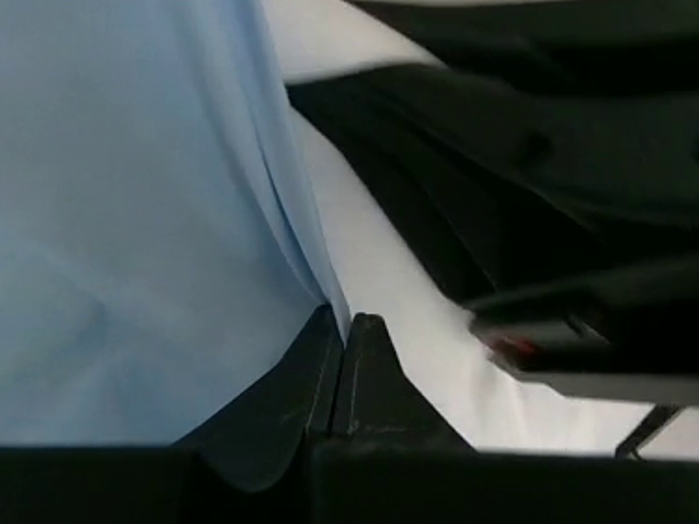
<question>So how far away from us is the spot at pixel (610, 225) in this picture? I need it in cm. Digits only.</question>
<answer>11.2</answer>
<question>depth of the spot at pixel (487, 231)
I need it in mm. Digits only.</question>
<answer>147</answer>
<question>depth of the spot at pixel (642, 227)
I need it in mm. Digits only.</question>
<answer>107</answer>
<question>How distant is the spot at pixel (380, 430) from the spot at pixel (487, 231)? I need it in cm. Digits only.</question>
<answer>7.1</answer>
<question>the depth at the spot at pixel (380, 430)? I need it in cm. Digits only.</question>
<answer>8.6</answer>
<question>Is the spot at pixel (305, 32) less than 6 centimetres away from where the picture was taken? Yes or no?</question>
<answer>no</answer>
